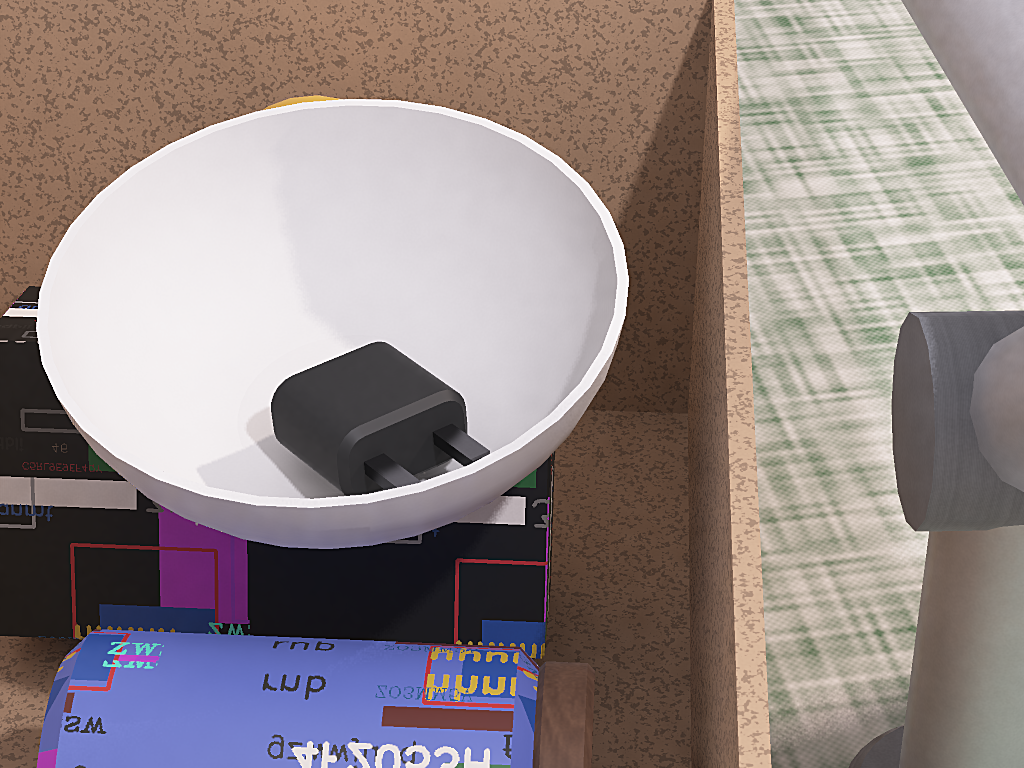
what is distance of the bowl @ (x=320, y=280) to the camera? The picture puts the bowl @ (x=320, y=280) at a depth of 74.1 cm.
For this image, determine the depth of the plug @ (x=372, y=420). The plug @ (x=372, y=420) sits 66.4 cm from the camera.
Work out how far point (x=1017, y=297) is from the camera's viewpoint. The depth of point (x=1017, y=297) is 97.2 cm.
